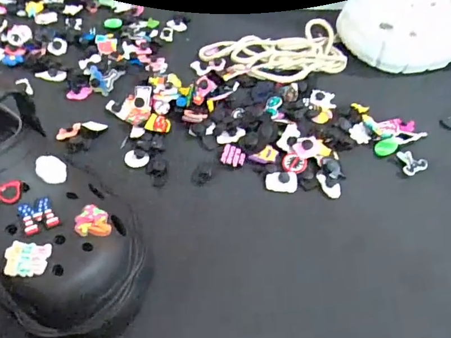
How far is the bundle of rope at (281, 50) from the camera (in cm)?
54.2
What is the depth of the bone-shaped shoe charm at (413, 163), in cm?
44.2
